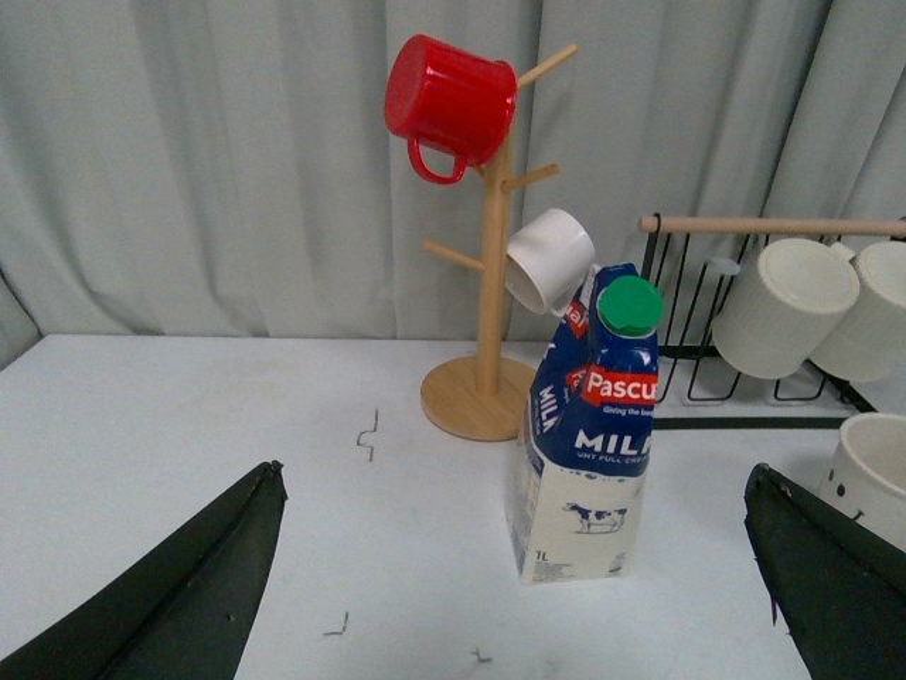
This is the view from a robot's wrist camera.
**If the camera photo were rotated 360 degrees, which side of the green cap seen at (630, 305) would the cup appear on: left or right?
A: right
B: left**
B

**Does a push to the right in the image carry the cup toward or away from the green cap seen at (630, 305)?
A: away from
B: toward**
B

